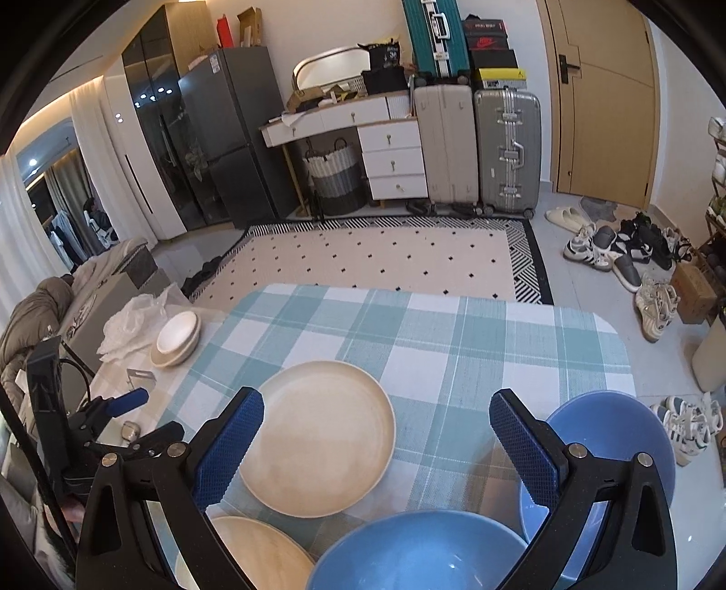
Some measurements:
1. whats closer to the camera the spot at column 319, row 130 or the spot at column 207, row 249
The spot at column 319, row 130
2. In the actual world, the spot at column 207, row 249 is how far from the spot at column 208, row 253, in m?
0.10 m
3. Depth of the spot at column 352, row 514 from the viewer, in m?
0.26 m
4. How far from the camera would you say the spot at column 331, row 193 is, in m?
1.86 m
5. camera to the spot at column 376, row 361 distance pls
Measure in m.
0.41 m
